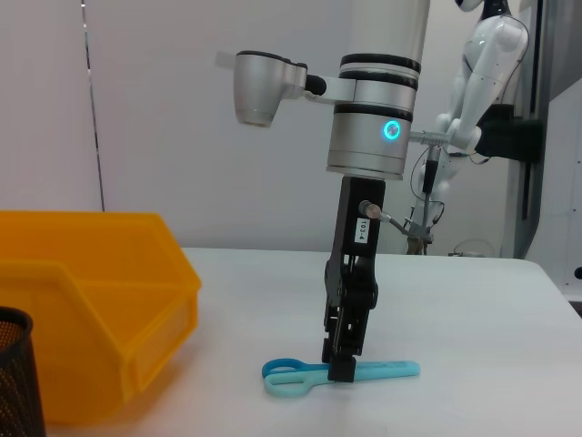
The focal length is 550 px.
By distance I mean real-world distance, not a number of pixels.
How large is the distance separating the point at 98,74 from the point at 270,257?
356mm

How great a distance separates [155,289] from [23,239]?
12.5 centimetres

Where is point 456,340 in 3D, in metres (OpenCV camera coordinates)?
(0.151, 0.105, 0.489)

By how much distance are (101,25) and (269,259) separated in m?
0.399

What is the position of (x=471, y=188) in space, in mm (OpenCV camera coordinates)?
(719, -123, 2148)

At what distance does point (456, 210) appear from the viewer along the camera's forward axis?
217.3 centimetres

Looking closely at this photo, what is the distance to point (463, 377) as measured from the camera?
429mm

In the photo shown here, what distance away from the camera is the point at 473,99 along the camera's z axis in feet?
5.799

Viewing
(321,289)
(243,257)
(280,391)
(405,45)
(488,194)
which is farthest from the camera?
(488,194)

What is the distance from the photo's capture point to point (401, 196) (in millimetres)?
2306

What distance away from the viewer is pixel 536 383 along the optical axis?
41.9cm

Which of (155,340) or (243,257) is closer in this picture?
(155,340)

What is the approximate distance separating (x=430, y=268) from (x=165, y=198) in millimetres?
389

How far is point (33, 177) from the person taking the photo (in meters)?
0.675

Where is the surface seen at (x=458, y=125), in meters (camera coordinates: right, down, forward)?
(0.562, -0.310, 1.804)

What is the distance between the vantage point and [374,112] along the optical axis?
344 mm

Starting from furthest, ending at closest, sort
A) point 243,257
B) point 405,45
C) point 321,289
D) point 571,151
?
point 571,151 → point 243,257 → point 321,289 → point 405,45

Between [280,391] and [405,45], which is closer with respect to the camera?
[405,45]

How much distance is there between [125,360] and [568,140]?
1810mm

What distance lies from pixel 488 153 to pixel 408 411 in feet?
5.512

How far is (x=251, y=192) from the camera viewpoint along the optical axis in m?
0.793

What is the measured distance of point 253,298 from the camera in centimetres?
60.0

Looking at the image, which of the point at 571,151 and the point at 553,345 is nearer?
the point at 553,345
